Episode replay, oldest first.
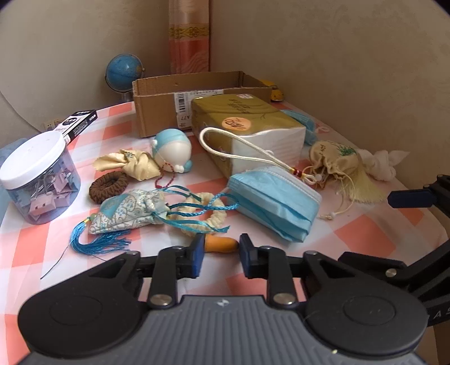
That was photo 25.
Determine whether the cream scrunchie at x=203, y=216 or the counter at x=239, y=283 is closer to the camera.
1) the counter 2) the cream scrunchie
1)
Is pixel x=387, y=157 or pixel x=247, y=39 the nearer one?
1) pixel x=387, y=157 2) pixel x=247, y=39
1)
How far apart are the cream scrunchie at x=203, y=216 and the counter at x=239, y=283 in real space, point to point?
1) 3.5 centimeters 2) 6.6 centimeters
2)
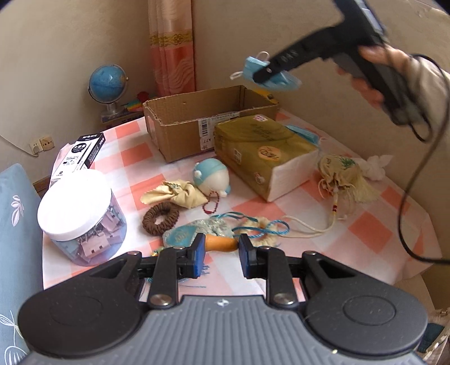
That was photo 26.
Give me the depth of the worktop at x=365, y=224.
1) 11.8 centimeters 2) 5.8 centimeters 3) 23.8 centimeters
3)
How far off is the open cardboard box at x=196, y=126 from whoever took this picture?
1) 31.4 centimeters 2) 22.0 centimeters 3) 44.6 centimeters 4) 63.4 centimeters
1)
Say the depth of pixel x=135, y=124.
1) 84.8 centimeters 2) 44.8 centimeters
2)
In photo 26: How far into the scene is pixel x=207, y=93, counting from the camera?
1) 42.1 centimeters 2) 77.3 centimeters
1)
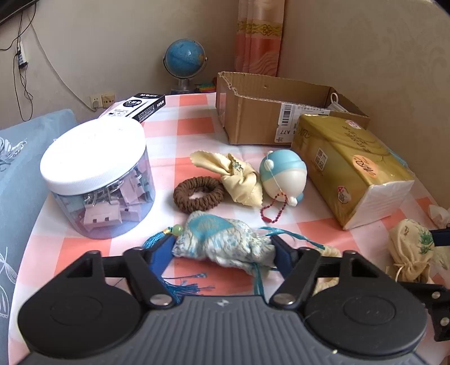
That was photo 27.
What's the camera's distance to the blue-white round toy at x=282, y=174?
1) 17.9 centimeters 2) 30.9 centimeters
1)
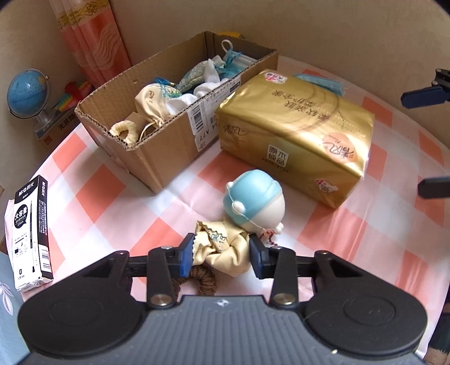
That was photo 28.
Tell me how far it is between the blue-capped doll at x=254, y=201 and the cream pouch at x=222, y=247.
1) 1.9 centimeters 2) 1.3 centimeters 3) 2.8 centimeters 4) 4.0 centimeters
4)
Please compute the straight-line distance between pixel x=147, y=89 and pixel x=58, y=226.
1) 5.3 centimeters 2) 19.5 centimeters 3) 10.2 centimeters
2)
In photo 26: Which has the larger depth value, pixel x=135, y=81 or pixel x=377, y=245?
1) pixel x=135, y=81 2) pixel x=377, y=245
1)
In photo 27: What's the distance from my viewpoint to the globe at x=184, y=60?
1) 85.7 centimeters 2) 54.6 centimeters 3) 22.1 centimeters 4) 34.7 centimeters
1)
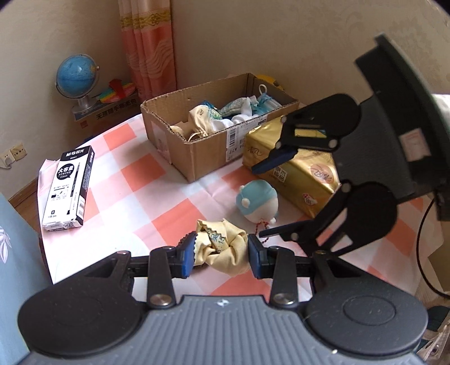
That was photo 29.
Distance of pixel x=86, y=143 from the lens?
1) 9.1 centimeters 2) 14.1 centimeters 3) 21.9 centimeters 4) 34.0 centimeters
4)
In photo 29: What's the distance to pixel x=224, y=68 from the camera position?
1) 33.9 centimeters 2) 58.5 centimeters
2)
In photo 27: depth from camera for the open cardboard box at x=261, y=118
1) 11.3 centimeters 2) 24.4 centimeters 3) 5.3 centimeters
2)
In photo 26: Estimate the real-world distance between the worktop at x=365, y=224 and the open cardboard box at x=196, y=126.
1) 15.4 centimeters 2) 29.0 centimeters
2)
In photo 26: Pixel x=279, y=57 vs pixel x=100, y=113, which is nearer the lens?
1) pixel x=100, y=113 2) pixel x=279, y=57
2)
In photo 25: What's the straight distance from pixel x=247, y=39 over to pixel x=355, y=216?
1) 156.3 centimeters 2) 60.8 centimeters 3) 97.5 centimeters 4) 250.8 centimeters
2)
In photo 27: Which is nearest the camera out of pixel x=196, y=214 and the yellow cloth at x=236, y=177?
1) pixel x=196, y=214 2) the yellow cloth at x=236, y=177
1)
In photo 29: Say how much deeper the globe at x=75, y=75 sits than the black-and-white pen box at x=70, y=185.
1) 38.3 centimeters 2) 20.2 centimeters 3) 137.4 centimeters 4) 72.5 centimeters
1)
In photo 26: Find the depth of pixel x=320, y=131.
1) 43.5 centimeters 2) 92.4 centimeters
1)
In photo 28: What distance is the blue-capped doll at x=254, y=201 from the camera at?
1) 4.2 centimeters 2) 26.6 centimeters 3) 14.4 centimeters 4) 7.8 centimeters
3)
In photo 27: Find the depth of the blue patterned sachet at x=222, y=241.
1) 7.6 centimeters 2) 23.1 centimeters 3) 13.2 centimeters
3)
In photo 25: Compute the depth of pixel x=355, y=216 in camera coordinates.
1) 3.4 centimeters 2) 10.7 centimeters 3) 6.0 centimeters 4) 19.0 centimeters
4)
